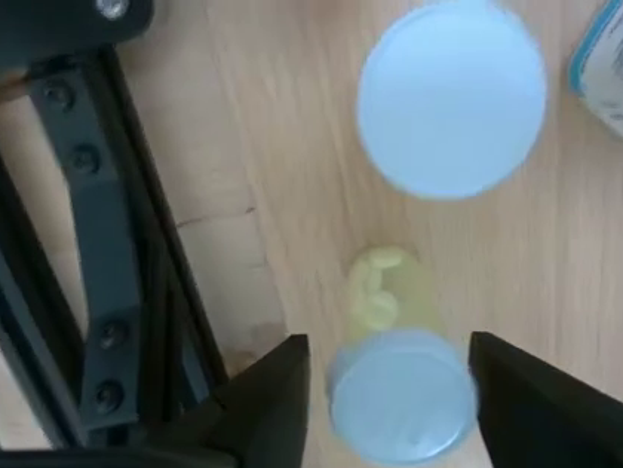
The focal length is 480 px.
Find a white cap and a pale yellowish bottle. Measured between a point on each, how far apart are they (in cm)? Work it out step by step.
White cap: pixel (453, 80), depth ≈ 6.4 cm
Pale yellowish bottle: pixel (401, 385), depth ≈ 8.3 cm
Difference in the image plane ≈ 4.5 cm
Depth difference = 8.3 - 6.4 = 1.9 cm
Total distance = sqrt(difference in the image plane^2 + depth difference^2) = sqrt(4.5^2 + 1.9^2) = 4.9 cm
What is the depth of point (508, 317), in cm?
14.6
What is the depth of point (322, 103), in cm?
12.4
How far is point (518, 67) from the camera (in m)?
0.063
